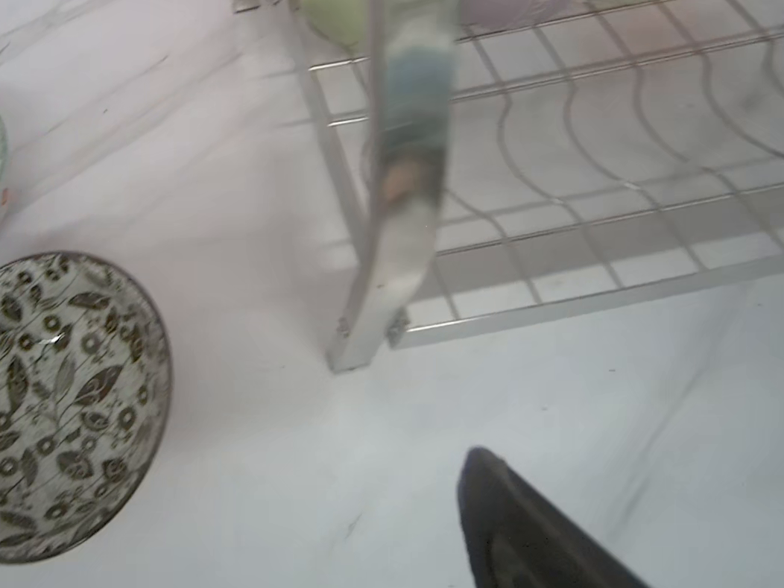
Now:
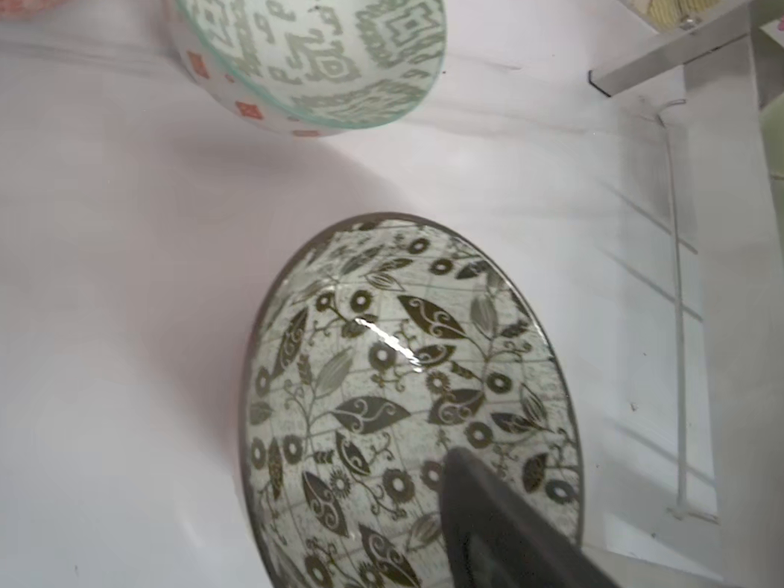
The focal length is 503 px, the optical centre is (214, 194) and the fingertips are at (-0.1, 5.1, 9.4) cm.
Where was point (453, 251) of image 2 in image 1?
[42, 265]
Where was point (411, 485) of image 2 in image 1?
[134, 412]
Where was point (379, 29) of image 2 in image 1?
out of view
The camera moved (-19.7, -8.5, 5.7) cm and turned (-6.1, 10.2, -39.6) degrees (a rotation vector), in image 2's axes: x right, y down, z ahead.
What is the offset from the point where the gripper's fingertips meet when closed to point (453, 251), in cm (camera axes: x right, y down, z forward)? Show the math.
Same point in image 1: (42, 265)
Lens distortion: small
Corrected for the turn = (42, 265) rotated by (6.1, -10.2, 39.6) degrees = (-48, 51)
Disparity in x = -48 - 453 = -501 px
Pixels from centre = -48 - 214 = -262 px
Depth = (focal length * move right - pixels from centre * move ahead) / disparity = (503 * (-19.7) - (-262) * 5.7) / (-501) = (-9909.1 - (-1493.4)) / (-501) = -8415.7 / (-501) = 16.8 cm
Right of the camera = (x - centre x) * depth / focal length = (453 - 214) * 16.8 / 503 = 8.0 cm
Down from the camera = (y - centre y) * depth / focal length = (251 - 194) * 16.8 / 503 = 1.9 cm
Offset = (right, down, depth) - fingertips = (8.0, 1.9, 16.8) - (-0.1, 5.1, 9.4) = (8.1, -3.2, 7.4) cm
Would closing now pinch that exact spot? no
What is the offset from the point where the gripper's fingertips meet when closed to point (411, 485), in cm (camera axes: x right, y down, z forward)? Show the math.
Same point in image 1: (134, 412)
Lens distortion: small
Corrected for the turn = (134, 412) rotated by (6.1, -10.2, 39.6) degrees = (-60, 234)
Disparity in x = -60 - 411 = -471 px
Pixels from centre = -60 - 214 = -274 px
Depth = (focal length * move right - pixels from centre * move ahead) / disparity = (503 * (-19.7) - (-274) * 5.7) / (-471) = (-9909.1 - (-1561.8)) / (-471) = -8347.3 / (-471) = 17.7 cm
Right of the camera ~ 7.0 cm
Down from the camera ~ 9.6 cm
Offset = (right, down, depth) - fingertips = (7.0, 9.6, 17.7) - (-0.1, 5.1, 9.4) = (7.1, 4.5, 8.3) cm
Would closing now pinch that exact spot? no
